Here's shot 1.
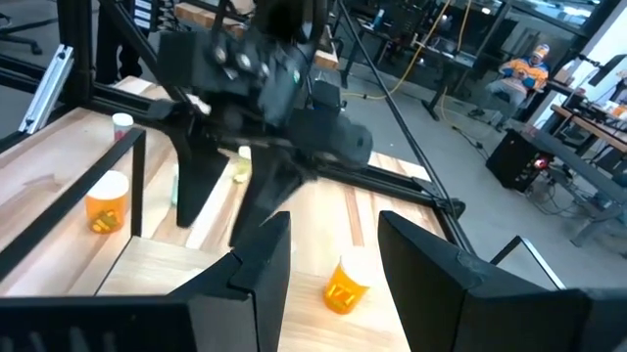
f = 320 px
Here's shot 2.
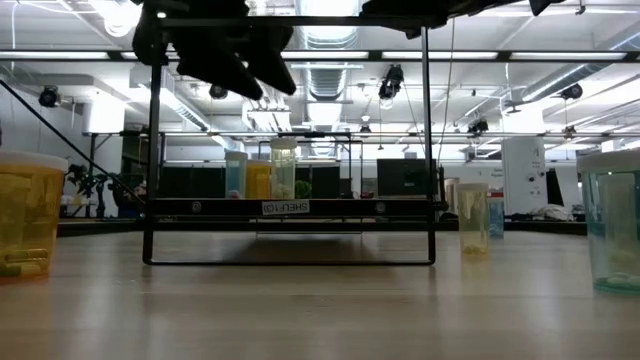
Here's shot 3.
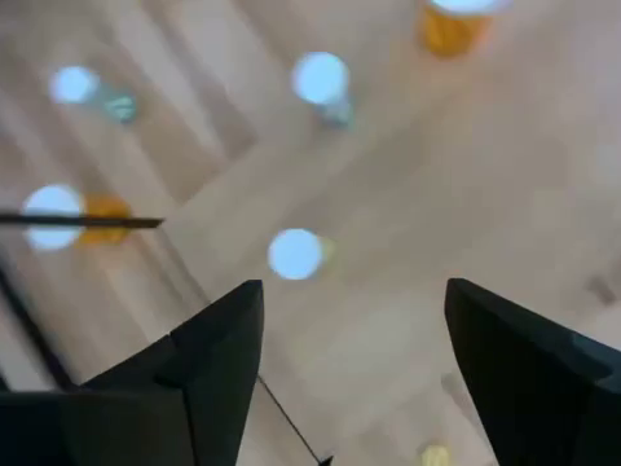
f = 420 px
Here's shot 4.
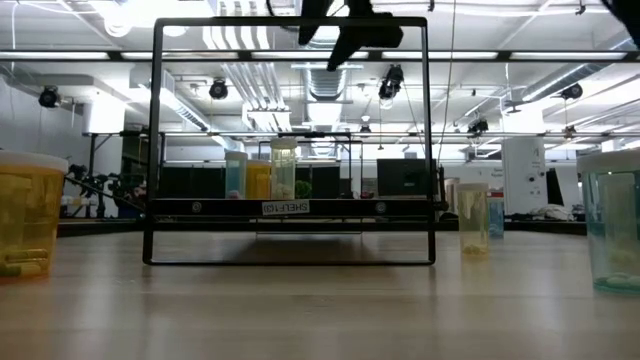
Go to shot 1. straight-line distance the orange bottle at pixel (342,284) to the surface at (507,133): 3.46 m
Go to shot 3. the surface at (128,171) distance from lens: 0.36 m
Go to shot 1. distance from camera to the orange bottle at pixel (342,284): 0.33 m
